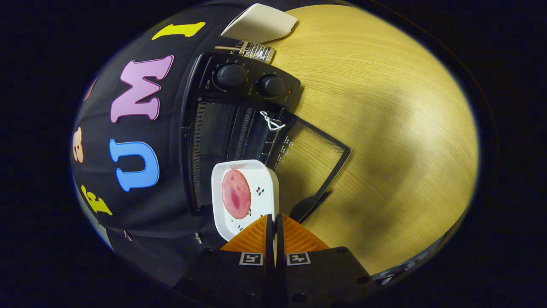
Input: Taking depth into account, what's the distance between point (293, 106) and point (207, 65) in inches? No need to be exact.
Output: 7 inches
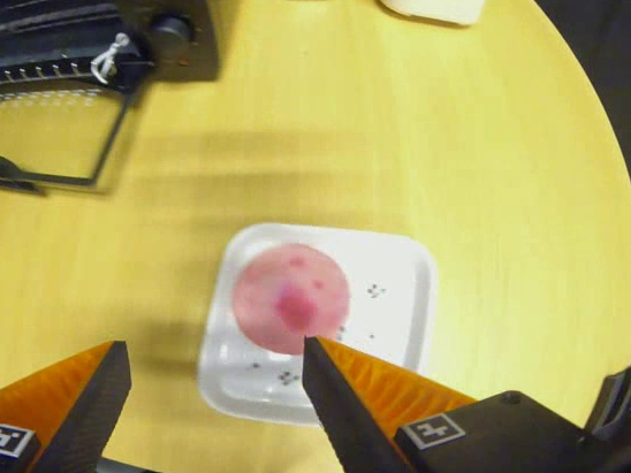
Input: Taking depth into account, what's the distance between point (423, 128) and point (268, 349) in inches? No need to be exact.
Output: 10 inches
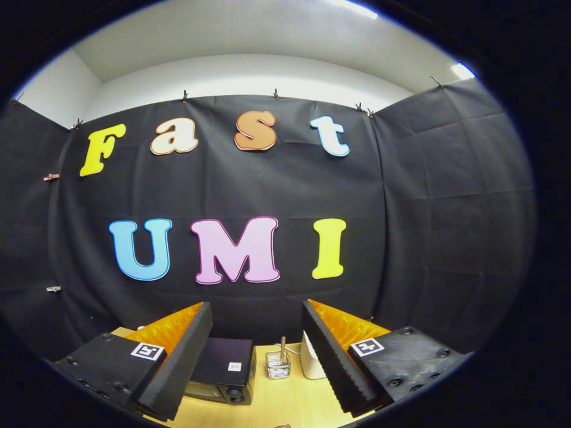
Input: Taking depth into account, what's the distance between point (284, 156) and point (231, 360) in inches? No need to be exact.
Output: 35 inches
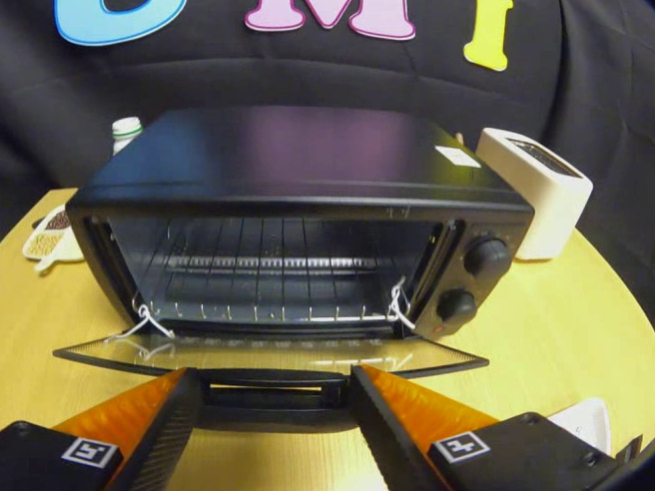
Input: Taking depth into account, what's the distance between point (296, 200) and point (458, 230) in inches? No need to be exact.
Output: 4 inches
